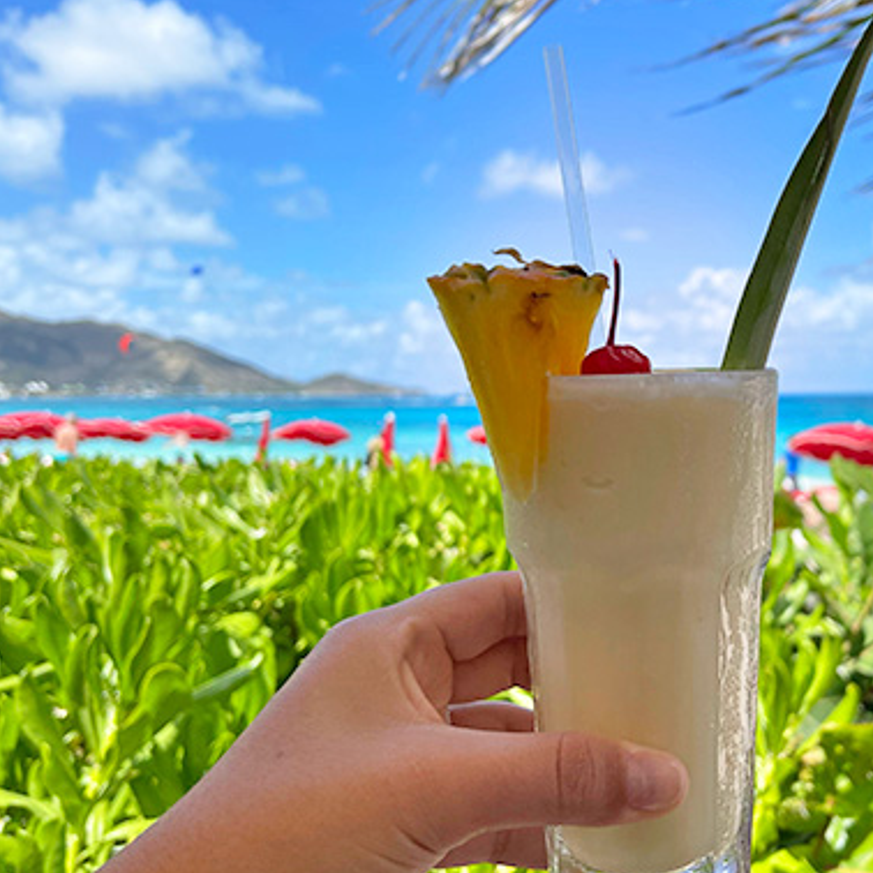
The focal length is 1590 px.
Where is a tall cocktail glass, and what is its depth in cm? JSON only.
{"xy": [654, 620], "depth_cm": 44.7}
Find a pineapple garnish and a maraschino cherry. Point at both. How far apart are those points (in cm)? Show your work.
Pineapple garnish: pixel (518, 347), depth: about 41.9 cm
Maraschino cherry: pixel (613, 349), depth: about 44.6 cm
Gap across the image: about 2.5 cm
Depth gap = 44.6 - 41.9 = 2.7 cm
Straight-line distance = sqrt(gap across the image^2 + depth gap^2) = sqrt(2.5^2 + 2.7^2) = 3.7 cm
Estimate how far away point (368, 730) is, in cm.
42.7
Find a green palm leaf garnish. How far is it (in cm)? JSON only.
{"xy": [800, 206], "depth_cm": 41.5}
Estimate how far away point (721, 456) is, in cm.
43.9
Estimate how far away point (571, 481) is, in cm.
44.0
